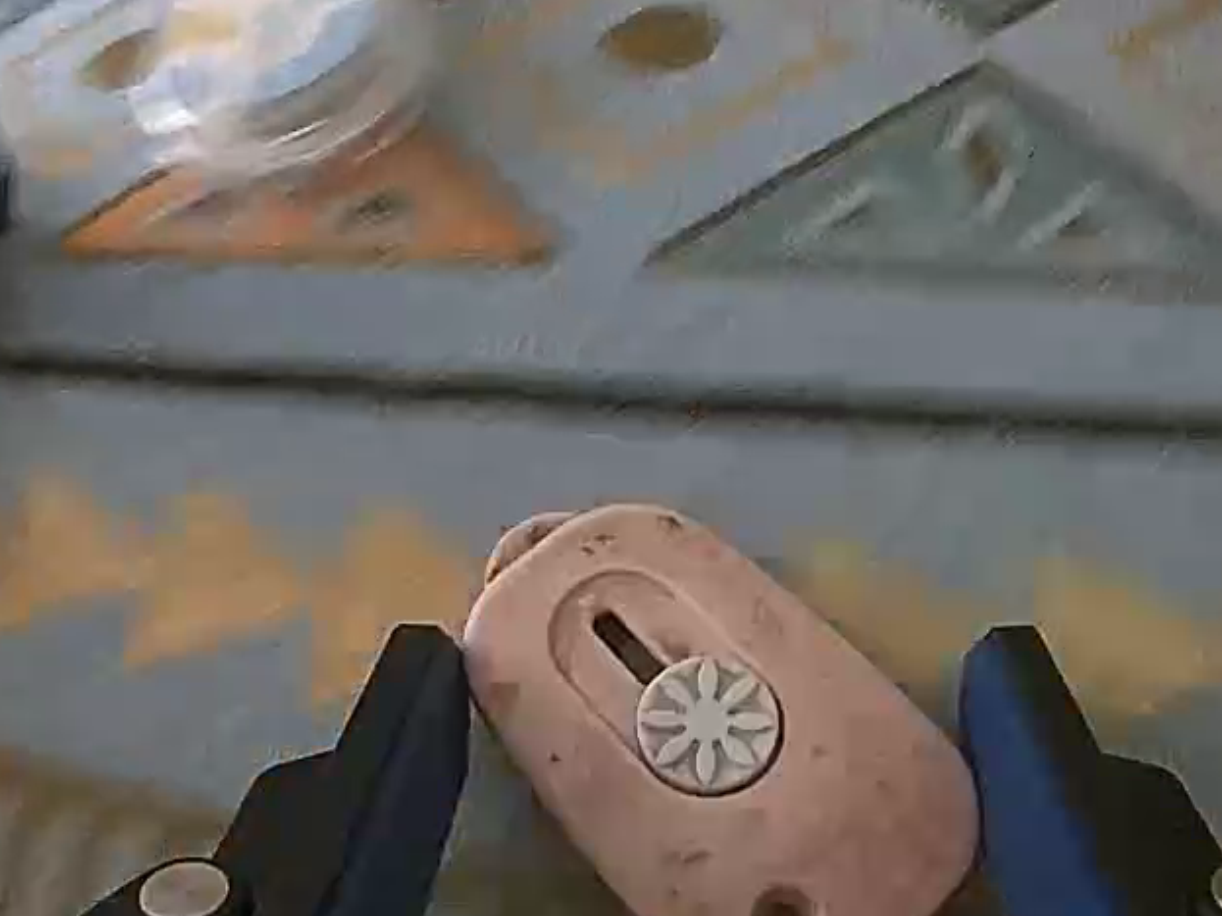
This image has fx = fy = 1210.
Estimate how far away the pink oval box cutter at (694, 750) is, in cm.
11.7
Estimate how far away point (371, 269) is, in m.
0.165
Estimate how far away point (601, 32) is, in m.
0.186
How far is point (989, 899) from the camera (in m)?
0.112
